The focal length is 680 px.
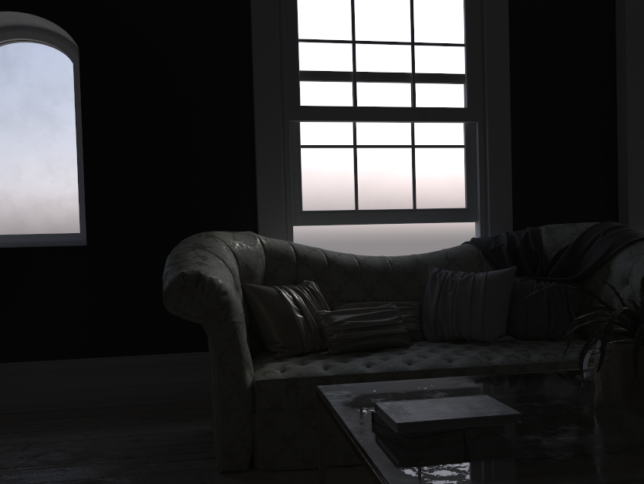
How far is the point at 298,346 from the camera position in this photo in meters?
3.62

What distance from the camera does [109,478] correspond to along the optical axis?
312 centimetres

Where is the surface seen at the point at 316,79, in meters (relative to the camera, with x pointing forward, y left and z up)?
(4.79, 0.04, 1.12)

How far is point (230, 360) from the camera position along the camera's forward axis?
3.12 meters

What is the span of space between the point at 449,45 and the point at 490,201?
116cm

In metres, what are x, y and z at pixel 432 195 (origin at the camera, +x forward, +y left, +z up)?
(4.96, -0.80, 0.34)

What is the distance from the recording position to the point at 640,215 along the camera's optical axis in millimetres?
5097

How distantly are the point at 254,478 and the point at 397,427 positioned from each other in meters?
1.68

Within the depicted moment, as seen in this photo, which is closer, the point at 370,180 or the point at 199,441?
the point at 199,441

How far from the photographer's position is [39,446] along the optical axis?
12.1 ft

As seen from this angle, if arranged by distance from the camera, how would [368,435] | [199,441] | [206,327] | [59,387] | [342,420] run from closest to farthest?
1. [368,435]
2. [342,420]
3. [206,327]
4. [199,441]
5. [59,387]

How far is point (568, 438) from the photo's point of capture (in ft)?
5.07

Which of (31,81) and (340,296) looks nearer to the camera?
(340,296)

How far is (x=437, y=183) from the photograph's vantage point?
4973mm

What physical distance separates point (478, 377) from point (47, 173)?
3.72 meters

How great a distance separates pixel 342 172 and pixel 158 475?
250 centimetres

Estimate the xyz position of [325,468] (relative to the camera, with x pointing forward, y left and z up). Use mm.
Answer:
(2235, -10, -747)

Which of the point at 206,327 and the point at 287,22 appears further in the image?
the point at 287,22

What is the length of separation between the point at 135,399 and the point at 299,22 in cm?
280

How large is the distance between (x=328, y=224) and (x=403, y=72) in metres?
1.20

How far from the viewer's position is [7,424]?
419cm

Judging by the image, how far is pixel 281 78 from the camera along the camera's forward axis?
475cm

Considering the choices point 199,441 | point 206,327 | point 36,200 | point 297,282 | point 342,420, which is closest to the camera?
point 342,420
